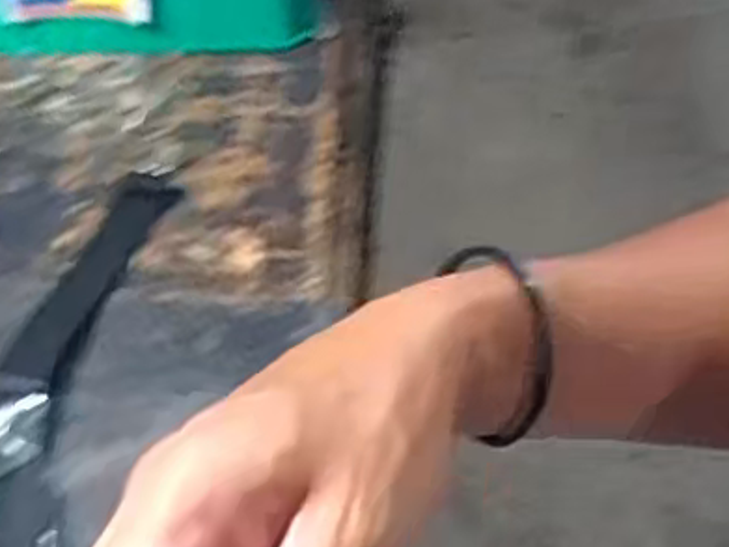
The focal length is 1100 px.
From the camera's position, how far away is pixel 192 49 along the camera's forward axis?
25.10 inches

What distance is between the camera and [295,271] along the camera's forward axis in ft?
1.70

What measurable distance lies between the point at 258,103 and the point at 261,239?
10.5 centimetres

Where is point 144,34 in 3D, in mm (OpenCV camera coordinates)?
(-125, -135, 631)

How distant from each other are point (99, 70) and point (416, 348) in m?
0.41

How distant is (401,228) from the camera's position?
66.71 inches

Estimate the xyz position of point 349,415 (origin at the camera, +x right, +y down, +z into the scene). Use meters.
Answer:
(-0.004, 0.035, 0.270)

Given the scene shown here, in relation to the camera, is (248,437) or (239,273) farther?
(239,273)

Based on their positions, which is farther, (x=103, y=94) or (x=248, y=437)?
(x=103, y=94)

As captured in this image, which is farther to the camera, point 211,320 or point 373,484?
point 211,320

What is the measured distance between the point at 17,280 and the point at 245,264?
10.6 cm

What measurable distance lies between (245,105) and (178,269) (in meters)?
0.12

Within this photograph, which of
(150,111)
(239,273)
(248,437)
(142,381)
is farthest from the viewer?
(150,111)

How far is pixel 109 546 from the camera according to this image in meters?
0.26

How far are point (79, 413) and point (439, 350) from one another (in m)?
0.22

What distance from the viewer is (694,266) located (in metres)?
0.36

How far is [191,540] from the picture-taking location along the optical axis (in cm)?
25.4

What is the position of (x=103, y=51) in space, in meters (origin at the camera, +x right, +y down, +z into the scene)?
(-0.151, -0.127, 0.641)

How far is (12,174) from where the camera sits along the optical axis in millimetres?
570

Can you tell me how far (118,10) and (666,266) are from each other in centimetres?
37.6

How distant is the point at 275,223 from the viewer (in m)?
0.54

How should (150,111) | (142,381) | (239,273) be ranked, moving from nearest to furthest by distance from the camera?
(142,381) < (239,273) < (150,111)

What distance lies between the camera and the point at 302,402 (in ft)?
0.90
